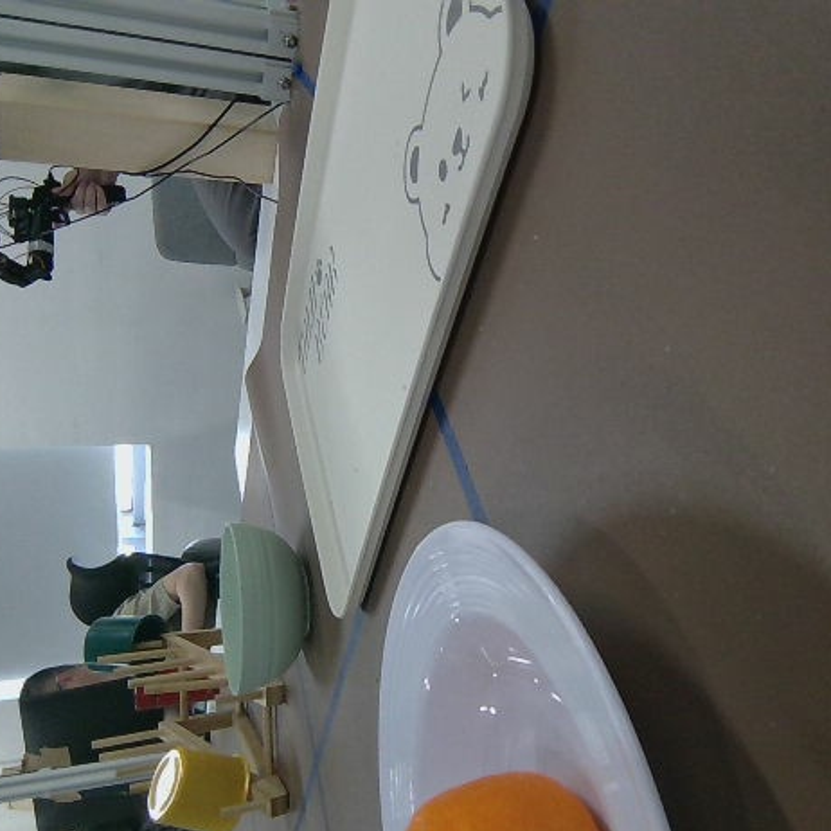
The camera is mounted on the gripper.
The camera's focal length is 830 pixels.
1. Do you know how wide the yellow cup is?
88 mm.
